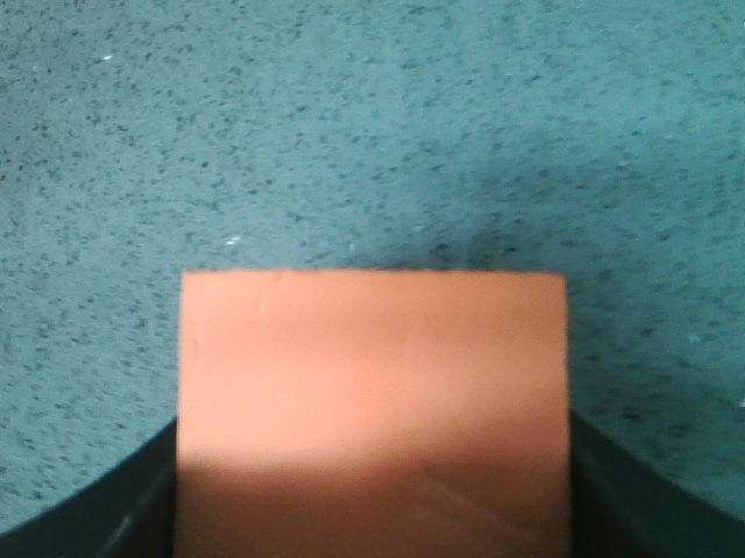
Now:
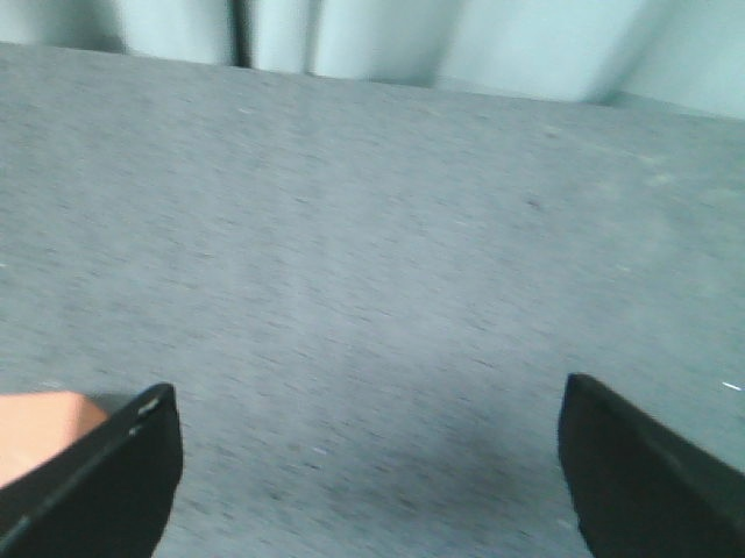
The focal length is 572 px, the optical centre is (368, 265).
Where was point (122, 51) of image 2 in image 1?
out of view
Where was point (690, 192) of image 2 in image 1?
out of view
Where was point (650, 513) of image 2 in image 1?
on the gripper
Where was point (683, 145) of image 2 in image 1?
out of view
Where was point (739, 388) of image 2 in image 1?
out of view
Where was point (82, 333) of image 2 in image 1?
[276, 155]
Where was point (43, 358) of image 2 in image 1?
[229, 198]
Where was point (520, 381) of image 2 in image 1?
out of view
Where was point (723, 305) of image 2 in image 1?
out of view
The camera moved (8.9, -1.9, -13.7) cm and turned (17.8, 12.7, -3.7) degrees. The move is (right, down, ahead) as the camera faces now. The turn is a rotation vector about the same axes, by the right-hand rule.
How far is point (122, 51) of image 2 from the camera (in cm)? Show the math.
In image 1: out of view, so can't triangulate
Depth by eye ≈ 47.4 cm
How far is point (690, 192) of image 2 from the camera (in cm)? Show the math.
In image 1: out of view, so can't triangulate
Depth by eye ≈ 46.5 cm
